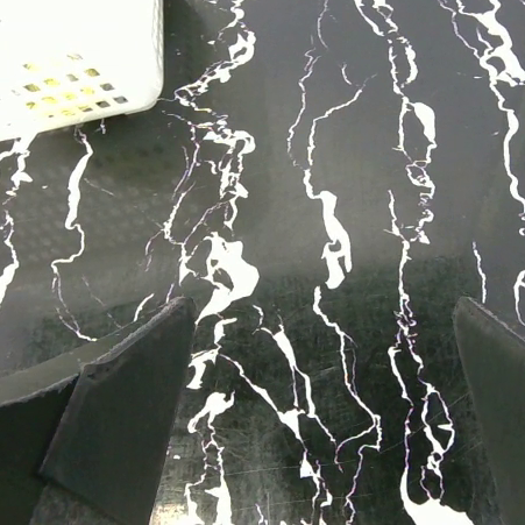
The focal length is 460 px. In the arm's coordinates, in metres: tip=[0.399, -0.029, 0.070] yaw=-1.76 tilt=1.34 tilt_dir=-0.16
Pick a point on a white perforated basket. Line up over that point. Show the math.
White perforated basket: pixel (58, 44)
Where the gripper would land: (340, 353)
Gap right in the image ~ -0.115 m
Gap up in the image ~ 0.123 m
Image right, in the arm's axes = (cos(yaw), sin(yaw)) = (cos(-1.76), sin(-1.76)) = (-0.188, -0.982)
Image up, in the arm's axes = (-sin(yaw), cos(yaw)) = (0.982, -0.188)
Move = gap right * image right + gap up * image up = -0.115 * (-0.188, -0.982) + 0.123 * (0.982, -0.188) = (0.142, 0.090) m
Target = tip + move = (0.399, -0.029) + (0.142, 0.090) = (0.541, 0.061) m
Length of the move = sqrt(0.142**2 + 0.090**2) = 0.168 m
Lined up before moving (within 0.02 m)? 0.168 >= 0.02, so no
